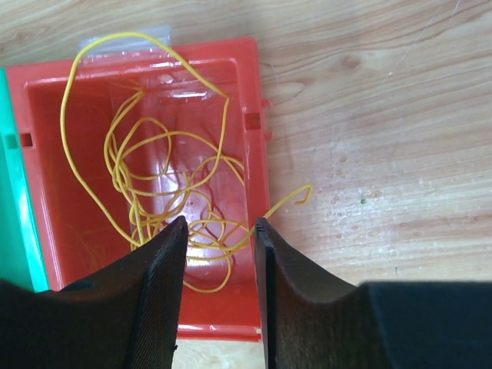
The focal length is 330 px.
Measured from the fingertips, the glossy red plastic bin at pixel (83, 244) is 93 mm away.
